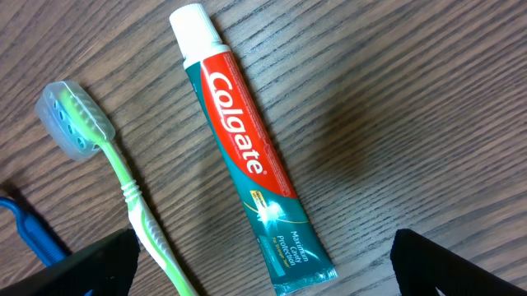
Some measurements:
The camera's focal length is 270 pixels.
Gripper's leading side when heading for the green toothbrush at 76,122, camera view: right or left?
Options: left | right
left
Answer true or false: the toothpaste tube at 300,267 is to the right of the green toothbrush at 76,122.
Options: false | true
true
